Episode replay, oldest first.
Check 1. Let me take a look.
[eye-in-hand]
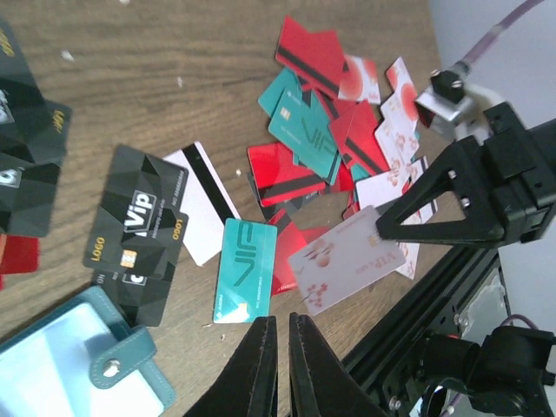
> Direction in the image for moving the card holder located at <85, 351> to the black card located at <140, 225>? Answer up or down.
up
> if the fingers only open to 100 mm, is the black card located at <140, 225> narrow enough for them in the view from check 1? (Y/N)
Y
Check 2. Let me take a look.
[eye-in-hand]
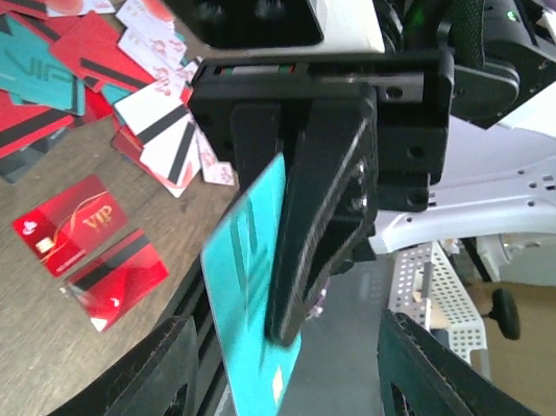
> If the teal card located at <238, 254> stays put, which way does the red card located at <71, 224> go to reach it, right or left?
right
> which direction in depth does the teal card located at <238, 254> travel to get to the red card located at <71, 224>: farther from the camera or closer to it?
farther
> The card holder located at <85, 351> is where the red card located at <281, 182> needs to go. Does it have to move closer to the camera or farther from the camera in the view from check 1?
closer
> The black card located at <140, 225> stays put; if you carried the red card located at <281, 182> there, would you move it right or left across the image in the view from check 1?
left
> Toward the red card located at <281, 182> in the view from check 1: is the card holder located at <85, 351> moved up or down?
up
